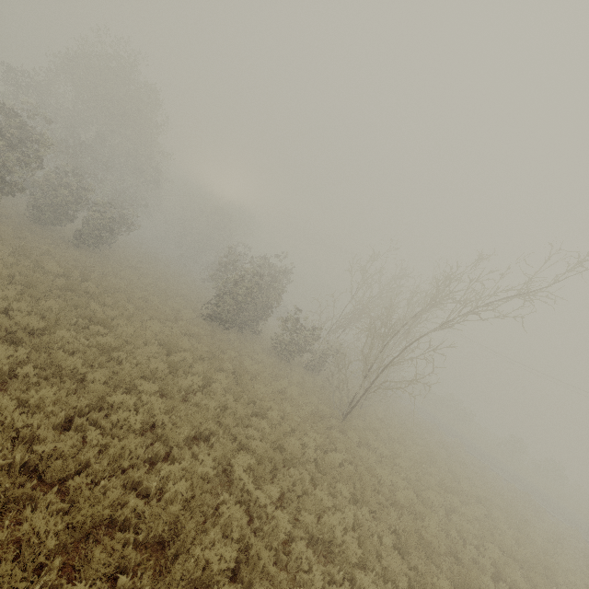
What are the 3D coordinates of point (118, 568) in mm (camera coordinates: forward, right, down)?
(4254, -2546, 3955)

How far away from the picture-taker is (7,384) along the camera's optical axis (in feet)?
20.9

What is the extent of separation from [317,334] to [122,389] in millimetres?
14356

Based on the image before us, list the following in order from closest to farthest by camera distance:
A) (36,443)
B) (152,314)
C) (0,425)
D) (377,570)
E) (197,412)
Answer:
(0,425) < (36,443) < (377,570) < (197,412) < (152,314)

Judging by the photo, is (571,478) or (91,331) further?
(571,478)

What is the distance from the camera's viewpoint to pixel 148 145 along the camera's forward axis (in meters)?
31.8

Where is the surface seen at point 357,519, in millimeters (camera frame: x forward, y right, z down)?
(8148, 1744, 6226)

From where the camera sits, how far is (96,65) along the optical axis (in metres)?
25.4

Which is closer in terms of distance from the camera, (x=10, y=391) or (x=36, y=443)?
(x=36, y=443)

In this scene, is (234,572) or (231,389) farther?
(231,389)

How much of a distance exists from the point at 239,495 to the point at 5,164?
18.9 meters

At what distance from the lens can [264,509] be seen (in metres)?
6.56

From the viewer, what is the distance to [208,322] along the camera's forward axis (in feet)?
64.0

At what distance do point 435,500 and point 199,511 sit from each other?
9717 mm

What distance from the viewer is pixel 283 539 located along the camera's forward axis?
5980 mm

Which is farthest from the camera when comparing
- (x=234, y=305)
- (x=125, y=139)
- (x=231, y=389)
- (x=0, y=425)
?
(x=125, y=139)

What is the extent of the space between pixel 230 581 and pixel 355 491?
5.52 m

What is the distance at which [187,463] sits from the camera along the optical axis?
22.5 ft

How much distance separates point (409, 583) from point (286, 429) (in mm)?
4758

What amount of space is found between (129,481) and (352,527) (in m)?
6.00

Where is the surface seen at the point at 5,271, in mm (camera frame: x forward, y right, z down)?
(11180, -10988, -891)
